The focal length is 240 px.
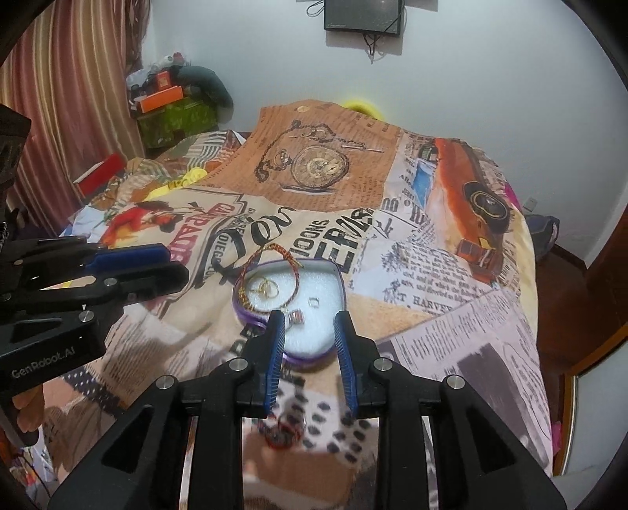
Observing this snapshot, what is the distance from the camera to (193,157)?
891 millimetres

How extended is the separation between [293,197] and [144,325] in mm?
367

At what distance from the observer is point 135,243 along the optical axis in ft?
0.940

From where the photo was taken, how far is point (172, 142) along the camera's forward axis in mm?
1191

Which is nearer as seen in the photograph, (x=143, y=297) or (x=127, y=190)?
(x=143, y=297)

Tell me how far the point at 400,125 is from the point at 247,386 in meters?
1.453

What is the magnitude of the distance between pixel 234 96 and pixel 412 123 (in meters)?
1.178

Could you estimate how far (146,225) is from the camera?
30.9 centimetres

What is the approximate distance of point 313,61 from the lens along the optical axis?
3.413 feet

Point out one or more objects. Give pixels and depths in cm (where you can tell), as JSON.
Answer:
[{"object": "purple heart-shaped jewelry box", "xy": [251, 319], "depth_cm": 18.9}, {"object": "striped bead", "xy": [296, 316], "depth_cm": 19.4}, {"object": "small silver ring", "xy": [313, 302]}, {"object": "printed bedspread", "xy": [431, 251], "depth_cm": 28.8}]

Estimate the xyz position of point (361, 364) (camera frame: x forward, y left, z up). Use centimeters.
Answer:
(7.9, -2.0, -3.7)

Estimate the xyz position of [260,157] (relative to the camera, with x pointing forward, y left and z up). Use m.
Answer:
(0.549, 0.110, 0.251)

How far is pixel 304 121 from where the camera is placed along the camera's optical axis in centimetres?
56.0

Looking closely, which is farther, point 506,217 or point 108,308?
point 506,217

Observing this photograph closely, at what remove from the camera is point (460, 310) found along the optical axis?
0.725 feet

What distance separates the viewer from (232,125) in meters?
1.545

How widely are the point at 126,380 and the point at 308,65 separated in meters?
1.544

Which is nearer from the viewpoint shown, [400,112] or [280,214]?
[280,214]
